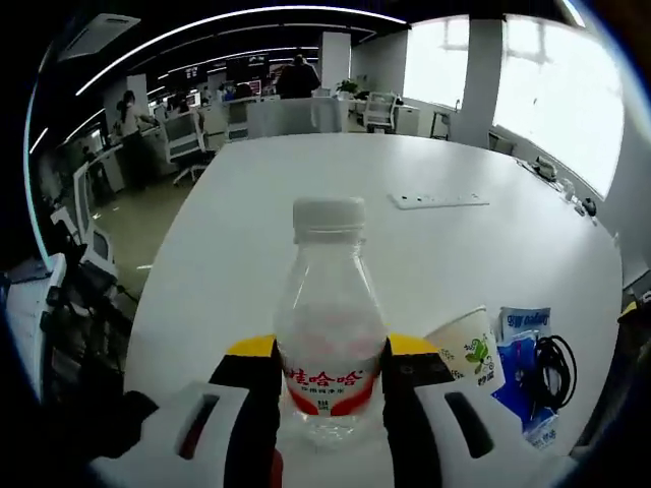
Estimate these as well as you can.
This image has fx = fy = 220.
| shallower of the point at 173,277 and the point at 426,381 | The point at 426,381. |
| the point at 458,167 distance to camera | 619 mm. |
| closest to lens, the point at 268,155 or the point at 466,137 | The point at 268,155. |
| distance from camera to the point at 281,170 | 508 mm. |
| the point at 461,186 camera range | 497 mm. |
